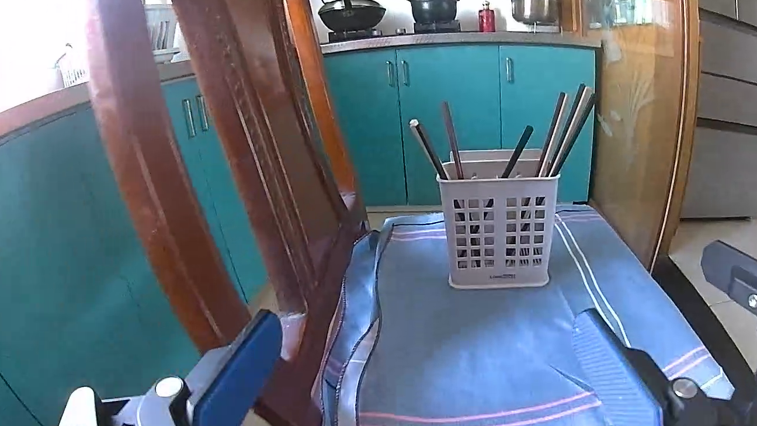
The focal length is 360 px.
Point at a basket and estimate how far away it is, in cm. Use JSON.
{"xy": [497, 222], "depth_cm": 42.3}
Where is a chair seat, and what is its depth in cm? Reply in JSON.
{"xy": [458, 401], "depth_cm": 30.2}
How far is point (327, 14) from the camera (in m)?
1.428
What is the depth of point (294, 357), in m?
0.252
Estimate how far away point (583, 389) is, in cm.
29.3
